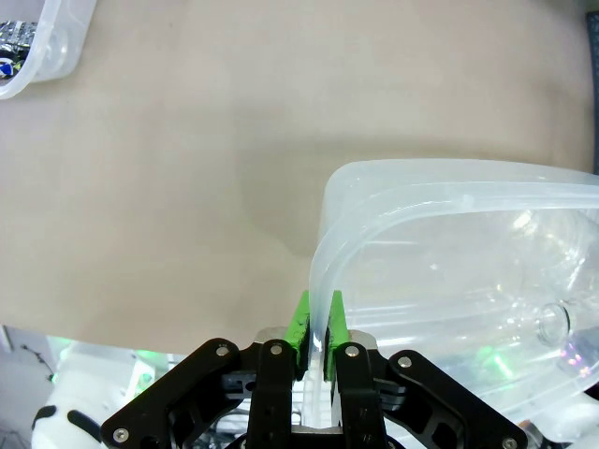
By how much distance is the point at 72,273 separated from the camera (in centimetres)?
30.7

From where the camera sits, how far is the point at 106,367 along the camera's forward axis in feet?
1.42

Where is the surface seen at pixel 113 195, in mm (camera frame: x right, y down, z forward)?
(-176, -32, 288)

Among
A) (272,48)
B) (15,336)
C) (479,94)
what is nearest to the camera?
(272,48)

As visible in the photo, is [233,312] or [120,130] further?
[233,312]

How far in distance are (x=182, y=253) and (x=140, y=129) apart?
4.85 inches

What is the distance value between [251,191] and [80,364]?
398 millimetres

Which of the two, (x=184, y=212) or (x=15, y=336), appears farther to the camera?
(x=15, y=336)

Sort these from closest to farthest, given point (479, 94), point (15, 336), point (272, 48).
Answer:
point (272, 48) → point (479, 94) → point (15, 336)

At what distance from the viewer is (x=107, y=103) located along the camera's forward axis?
0.26 meters

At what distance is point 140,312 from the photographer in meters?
0.33

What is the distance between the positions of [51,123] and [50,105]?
0.059ft

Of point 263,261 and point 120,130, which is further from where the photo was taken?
point 263,261

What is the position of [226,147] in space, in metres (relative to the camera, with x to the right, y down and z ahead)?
(-0.064, -0.072, 0.288)

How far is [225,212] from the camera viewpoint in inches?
12.08

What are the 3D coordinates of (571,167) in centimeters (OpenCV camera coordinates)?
(35.5, -8.1, 33.7)

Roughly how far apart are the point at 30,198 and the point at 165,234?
0.16 metres

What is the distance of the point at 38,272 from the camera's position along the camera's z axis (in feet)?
0.99

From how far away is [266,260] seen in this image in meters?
0.33

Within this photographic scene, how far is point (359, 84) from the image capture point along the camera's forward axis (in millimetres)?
282

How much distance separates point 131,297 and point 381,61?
0.34m

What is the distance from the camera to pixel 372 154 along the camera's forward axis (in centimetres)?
30.5

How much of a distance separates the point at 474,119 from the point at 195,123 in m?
0.27
